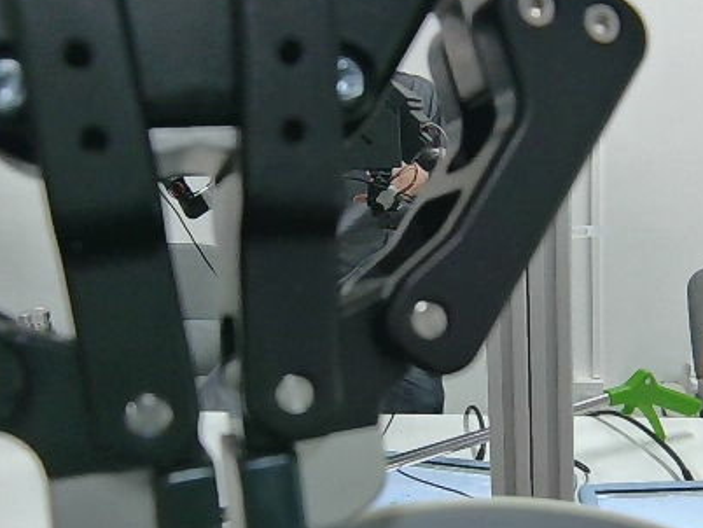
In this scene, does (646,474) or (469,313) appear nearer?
(469,313)

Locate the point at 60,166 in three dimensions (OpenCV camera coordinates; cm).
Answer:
(-3.5, -1.2, 10.2)

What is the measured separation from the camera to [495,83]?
0.417ft

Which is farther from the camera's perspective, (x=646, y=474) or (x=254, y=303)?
(x=646, y=474)

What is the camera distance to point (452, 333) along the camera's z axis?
12.5 centimetres

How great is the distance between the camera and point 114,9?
101 millimetres

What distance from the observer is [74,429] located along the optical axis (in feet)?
0.36

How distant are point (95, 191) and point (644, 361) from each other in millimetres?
2581

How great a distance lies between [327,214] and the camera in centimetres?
11.3

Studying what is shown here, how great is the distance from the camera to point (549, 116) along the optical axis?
0.12 m

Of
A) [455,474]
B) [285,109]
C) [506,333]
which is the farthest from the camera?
[455,474]

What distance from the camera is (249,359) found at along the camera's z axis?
0.12m

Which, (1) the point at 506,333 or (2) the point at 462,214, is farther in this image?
(1) the point at 506,333

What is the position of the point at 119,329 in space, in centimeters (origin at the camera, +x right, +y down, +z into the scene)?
(-3.0, 0.9, 10.8)

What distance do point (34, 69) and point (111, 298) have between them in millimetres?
29

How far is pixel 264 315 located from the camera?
0.11 metres

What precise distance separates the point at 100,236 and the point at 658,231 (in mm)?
2475

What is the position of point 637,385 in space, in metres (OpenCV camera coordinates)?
(0.413, 0.175, 1.138)

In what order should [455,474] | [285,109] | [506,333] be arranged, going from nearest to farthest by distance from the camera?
[285,109]
[506,333]
[455,474]

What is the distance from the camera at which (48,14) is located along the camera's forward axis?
99 mm

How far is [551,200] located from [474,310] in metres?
0.02

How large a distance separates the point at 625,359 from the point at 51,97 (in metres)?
2.57
